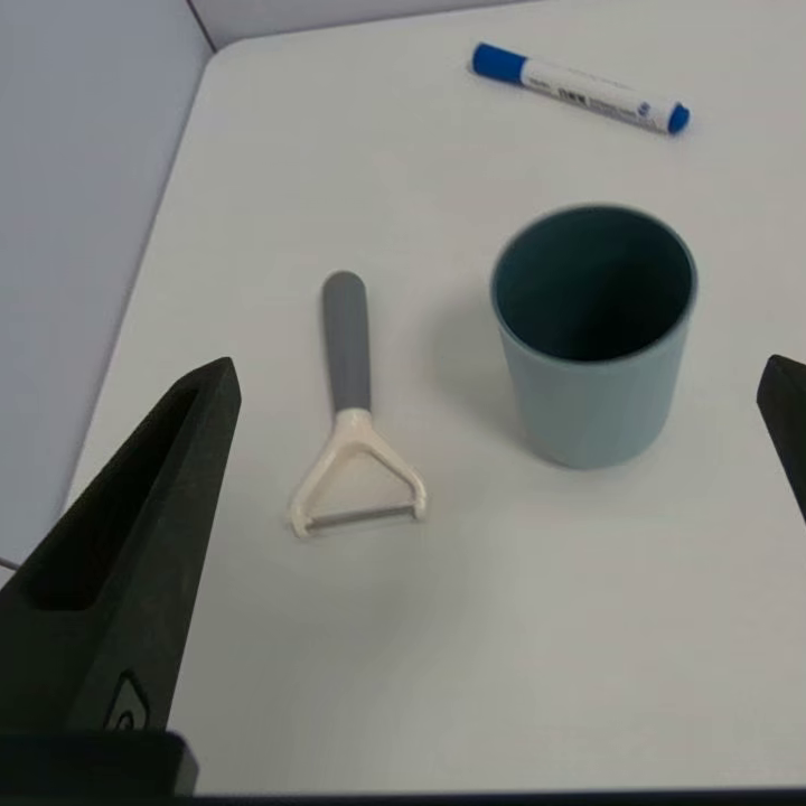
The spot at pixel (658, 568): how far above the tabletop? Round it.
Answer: 0.00 meters.
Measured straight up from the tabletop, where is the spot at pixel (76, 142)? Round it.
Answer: 0.08 meters.
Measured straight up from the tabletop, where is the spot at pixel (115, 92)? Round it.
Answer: 0.06 meters.
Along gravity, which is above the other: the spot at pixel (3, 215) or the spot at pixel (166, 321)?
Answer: The spot at pixel (3, 215).
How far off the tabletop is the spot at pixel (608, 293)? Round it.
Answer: 0.06 meters.
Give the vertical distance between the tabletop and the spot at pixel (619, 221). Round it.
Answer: 0.10 meters.
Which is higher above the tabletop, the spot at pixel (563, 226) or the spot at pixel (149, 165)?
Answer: The spot at pixel (563, 226).
